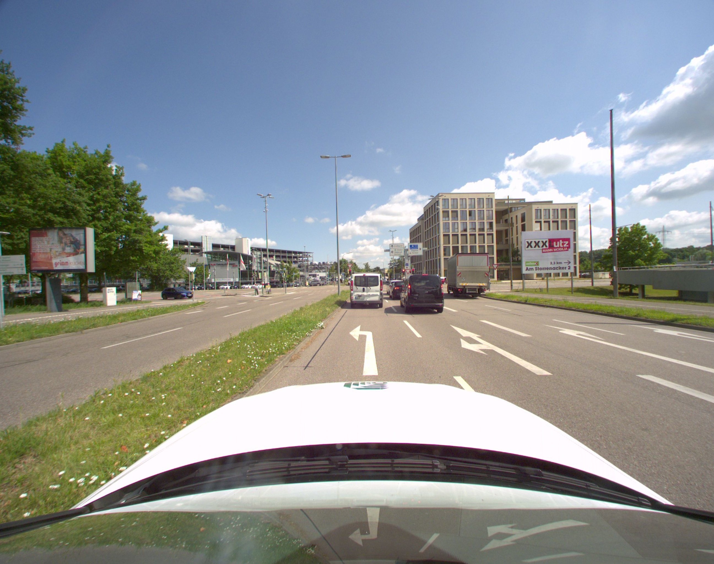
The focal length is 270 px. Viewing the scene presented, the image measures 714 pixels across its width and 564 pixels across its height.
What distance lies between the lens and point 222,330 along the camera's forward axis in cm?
887

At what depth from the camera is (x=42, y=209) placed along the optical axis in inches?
863

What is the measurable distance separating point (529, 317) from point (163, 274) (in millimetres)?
77363

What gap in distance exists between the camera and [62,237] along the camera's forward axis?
1697cm

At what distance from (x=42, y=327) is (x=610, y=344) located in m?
19.0

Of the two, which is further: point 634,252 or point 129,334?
point 634,252

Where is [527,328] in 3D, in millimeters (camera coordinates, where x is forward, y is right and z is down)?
(8356, 5188, 1491)

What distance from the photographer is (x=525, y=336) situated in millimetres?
7155

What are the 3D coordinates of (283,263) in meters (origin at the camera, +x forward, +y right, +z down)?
(65.90, -19.26, -4.23)

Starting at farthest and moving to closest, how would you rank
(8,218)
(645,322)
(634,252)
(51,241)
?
(634,252) > (8,218) > (51,241) > (645,322)

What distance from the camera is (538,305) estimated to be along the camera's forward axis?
50.7 ft

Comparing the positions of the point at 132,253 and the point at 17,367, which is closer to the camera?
the point at 17,367

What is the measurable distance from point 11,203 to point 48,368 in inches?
803

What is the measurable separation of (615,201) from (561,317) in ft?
36.0

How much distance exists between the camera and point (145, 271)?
62.3 metres

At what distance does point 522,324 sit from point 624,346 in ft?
10.3

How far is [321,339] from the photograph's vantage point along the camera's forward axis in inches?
275

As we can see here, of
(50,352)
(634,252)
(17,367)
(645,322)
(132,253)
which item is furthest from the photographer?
(634,252)

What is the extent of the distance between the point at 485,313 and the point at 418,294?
3.14m

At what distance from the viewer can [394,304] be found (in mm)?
17053

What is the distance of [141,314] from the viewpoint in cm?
1401

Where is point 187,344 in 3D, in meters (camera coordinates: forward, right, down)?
(6.79, -4.43, 1.61)

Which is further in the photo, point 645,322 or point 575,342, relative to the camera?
point 645,322
